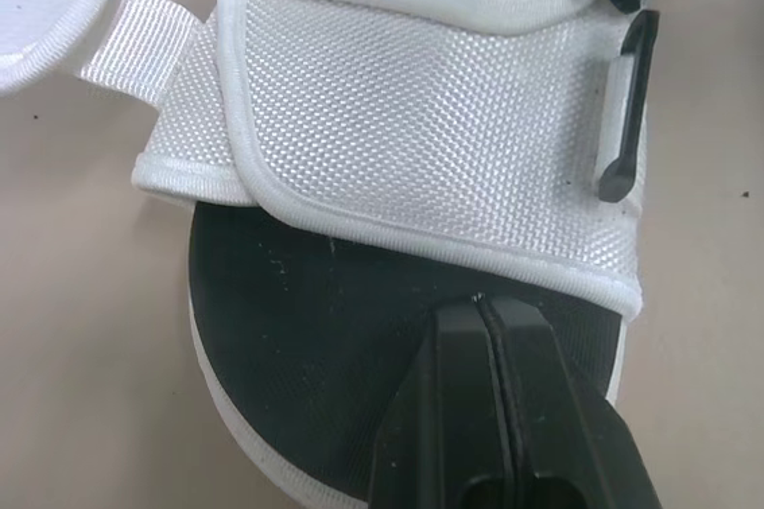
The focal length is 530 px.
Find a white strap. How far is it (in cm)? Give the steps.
Pixel: (144, 32)
Endpoints: (97, 24), (176, 67)
Size in the image = √((176 − 97)² + (67 − 24)²) = 90 px
True size ≈ 2.2 cm
Depth = focal length × true size / size in the image = 530 × 2.2 / 90 = 13.0 cm
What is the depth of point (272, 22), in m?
0.12
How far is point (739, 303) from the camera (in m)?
0.12
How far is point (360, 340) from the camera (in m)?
0.10
